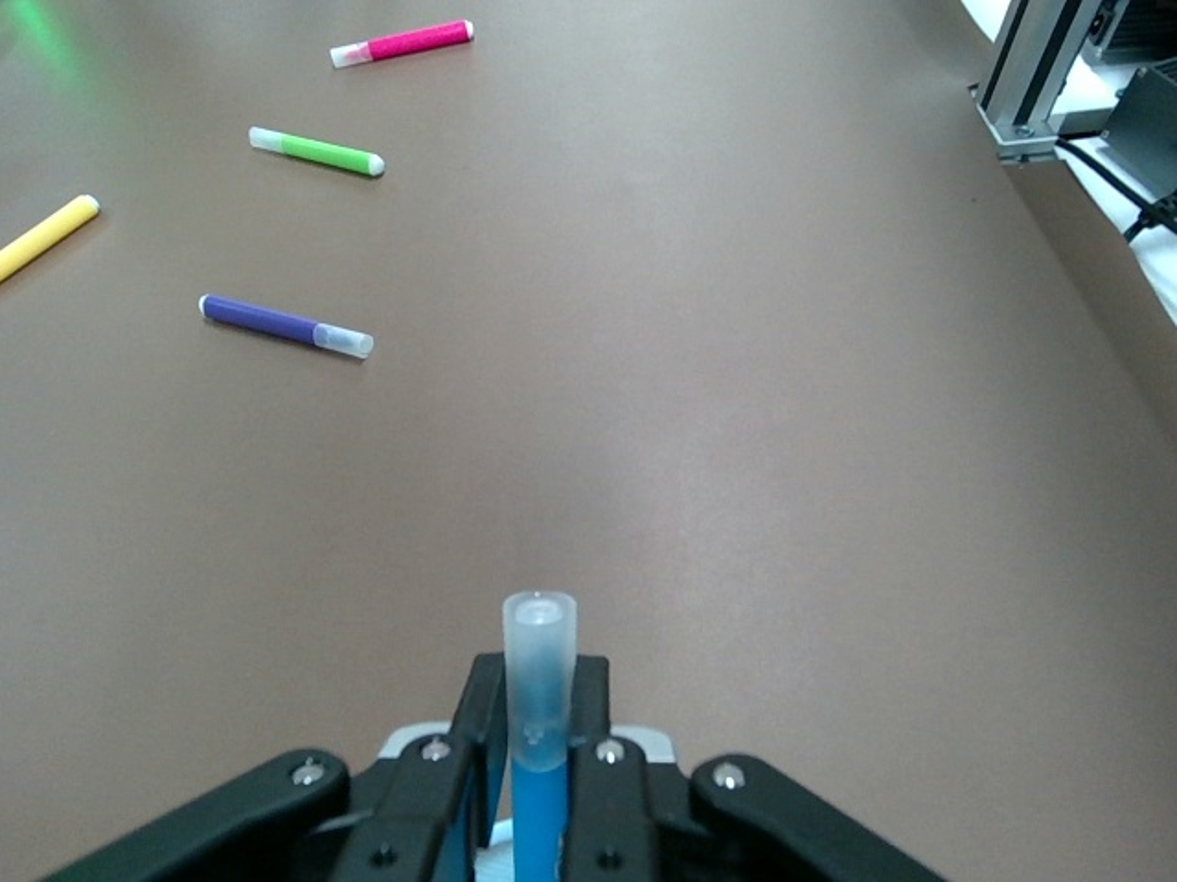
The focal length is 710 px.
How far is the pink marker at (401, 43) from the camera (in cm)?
65.1
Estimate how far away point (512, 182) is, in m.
0.53
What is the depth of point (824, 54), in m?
0.59
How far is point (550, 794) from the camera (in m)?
0.15
